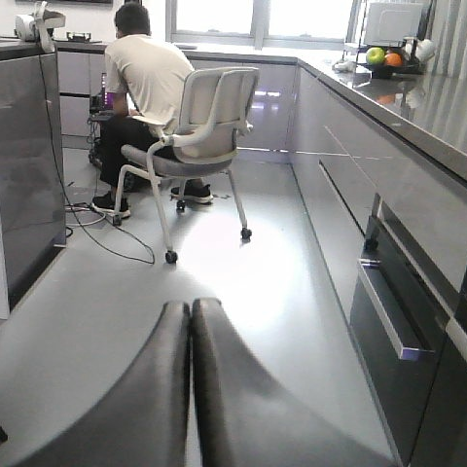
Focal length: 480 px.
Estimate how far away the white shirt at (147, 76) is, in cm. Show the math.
Physical size ≈ 31.9 cm
Endpoints: (132, 100), (169, 44)
Size in the image = √((169 − 132)² + (100 − 44)²) = 67 px
Distance = focal length × physical size ÷ size in the image = 480 × 31.9 ÷ 67 = 228.5 cm
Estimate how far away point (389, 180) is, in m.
1.265
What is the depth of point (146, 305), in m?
1.840
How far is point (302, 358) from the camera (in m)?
1.580
